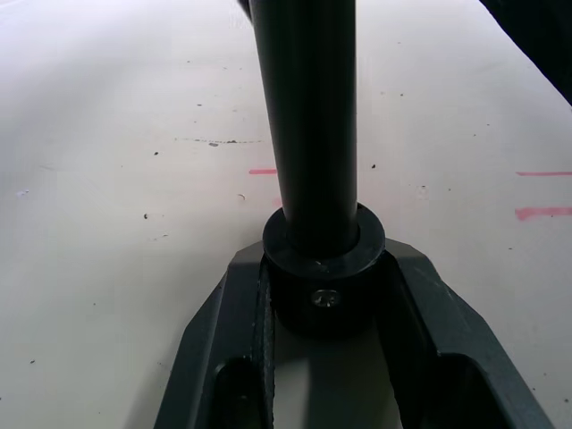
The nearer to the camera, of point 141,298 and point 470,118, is point 141,298.
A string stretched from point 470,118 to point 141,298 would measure 14.8 cm.
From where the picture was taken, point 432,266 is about 7.3 cm away.
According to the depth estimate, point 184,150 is 14.8 cm from the camera.
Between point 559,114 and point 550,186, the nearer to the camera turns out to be point 550,186.
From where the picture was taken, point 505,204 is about 11.6 cm away.
